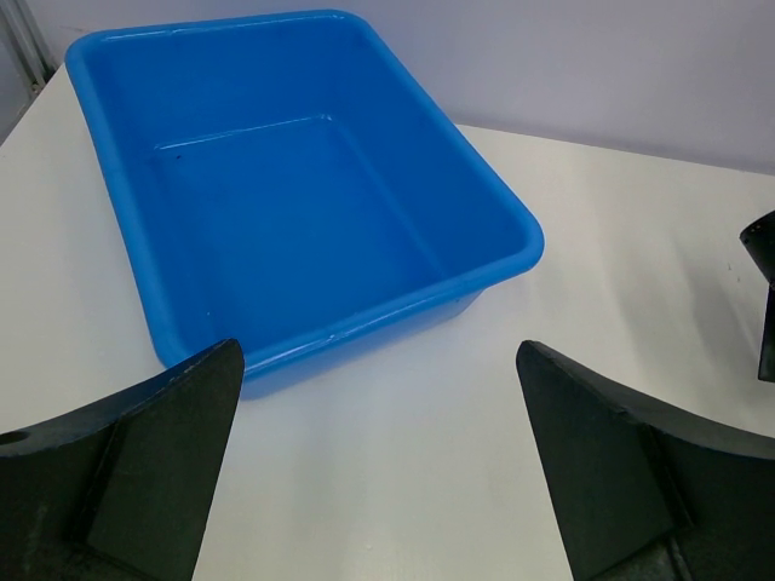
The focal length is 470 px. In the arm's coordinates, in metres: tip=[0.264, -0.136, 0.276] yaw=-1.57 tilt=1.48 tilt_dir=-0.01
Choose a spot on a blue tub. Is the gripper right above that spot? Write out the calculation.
Blue tub: pixel (303, 182)
Going straight down, the gripper lands at: (327, 514)
Error right in the image ~ -0.059 m
Error up in the image ~ 0.352 m
Image right, in the arm's axes = (cos(yaw), sin(yaw)) = (cos(-1.57), sin(-1.57)) = (0.001, -1.000)
Image up, in the arm's axes = (-sin(yaw), cos(yaw)) = (1.000, 0.001)
Move = error right * image right + error up * image up = -0.059 * (0.001, -1.000) + 0.352 * (1.000, 0.001) = (0.352, 0.059) m
Target = tip + move = (0.264, -0.136) + (0.352, 0.059) = (0.616, -0.077) m
Distance to move = sqrt(0.352**2 + 0.059**2) = 0.357 m
Lined up (within 0.02 m)? 0.357 >= 0.02, so no
